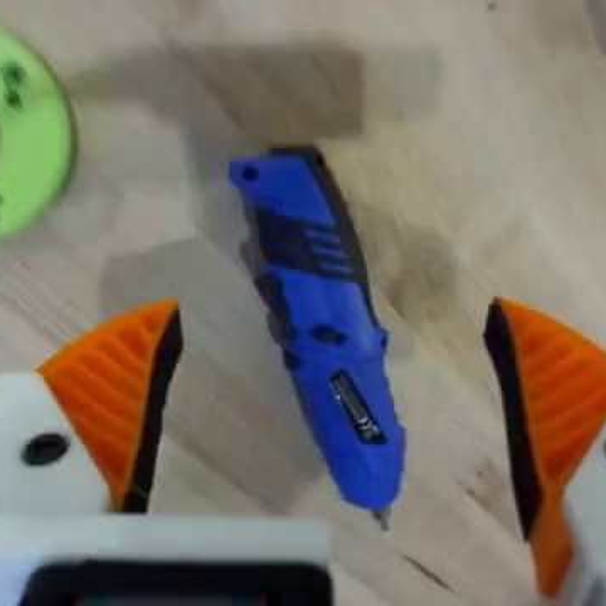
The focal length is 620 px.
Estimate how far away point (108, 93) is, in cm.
27.3
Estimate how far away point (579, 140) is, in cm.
34.7
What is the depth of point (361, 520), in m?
0.390
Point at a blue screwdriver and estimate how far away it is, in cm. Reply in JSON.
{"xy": [322, 371], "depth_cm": 30.5}
